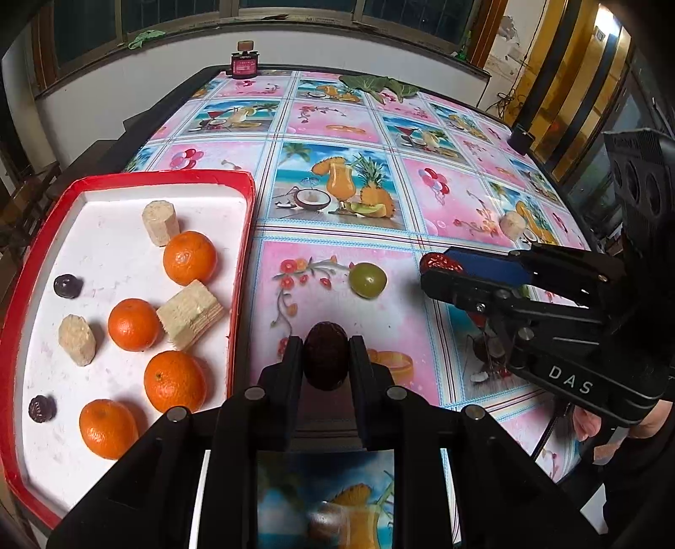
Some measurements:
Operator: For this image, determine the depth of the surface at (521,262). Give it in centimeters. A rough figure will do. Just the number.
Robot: 12
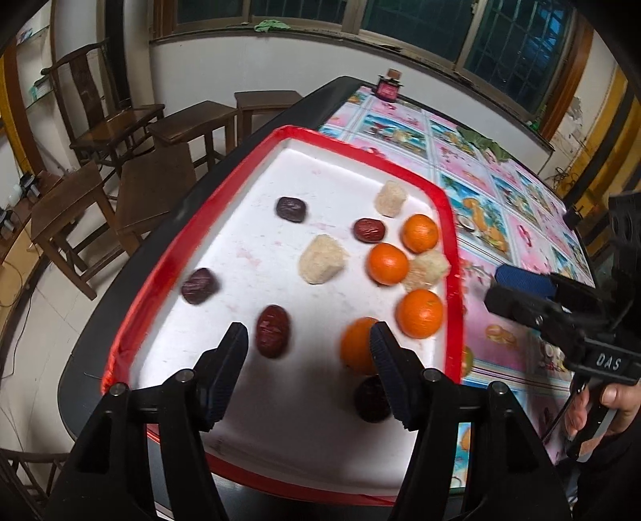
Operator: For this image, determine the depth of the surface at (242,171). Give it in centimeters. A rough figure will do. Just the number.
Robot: 20
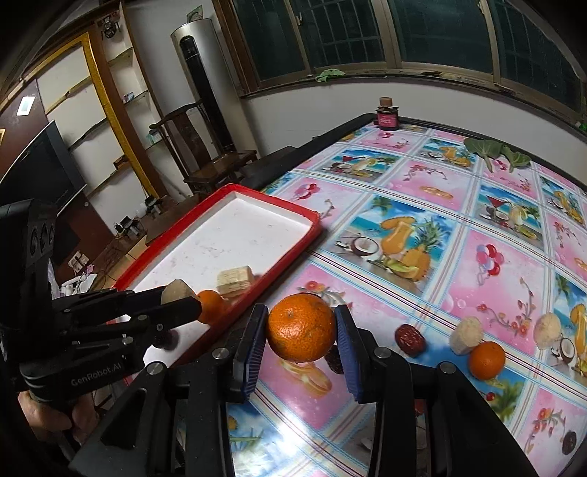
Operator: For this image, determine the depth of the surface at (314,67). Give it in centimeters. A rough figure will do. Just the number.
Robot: 125
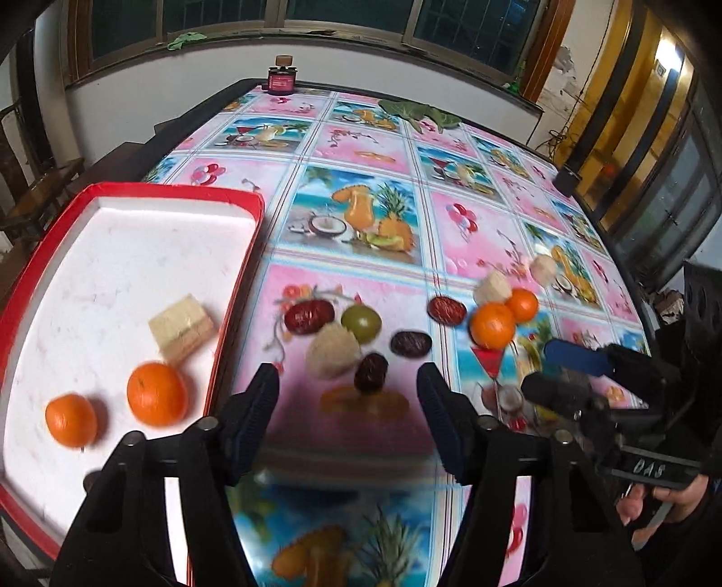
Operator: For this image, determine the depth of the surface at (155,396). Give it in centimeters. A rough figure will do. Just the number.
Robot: 11
